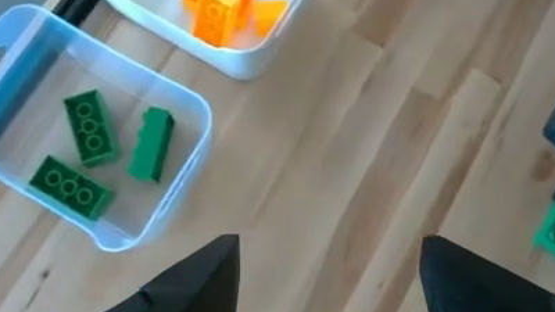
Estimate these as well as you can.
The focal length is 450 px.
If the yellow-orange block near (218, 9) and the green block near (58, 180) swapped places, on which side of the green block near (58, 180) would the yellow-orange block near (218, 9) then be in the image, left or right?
Left.
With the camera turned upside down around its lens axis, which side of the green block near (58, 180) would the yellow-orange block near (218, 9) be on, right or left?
Left.
